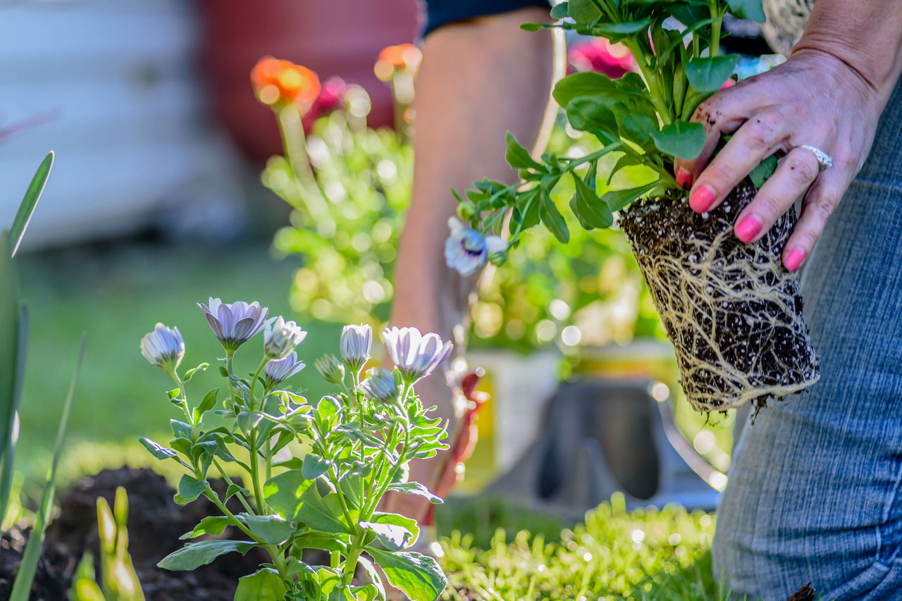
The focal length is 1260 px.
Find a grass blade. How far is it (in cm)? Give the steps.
Location: (45, 500)
Endpoints: (20, 599), (84, 336)
Size in the image = sqrt((84 - 20)**2 + (599 - 336)**2) = 271 px
Physical size ~ 13.0 cm
Depth = focal length * physical size / size in the image = 1260 * 13.0 / 271 = 60.4 cm
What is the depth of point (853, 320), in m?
0.834
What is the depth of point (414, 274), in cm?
92.4
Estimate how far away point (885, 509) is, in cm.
82.3
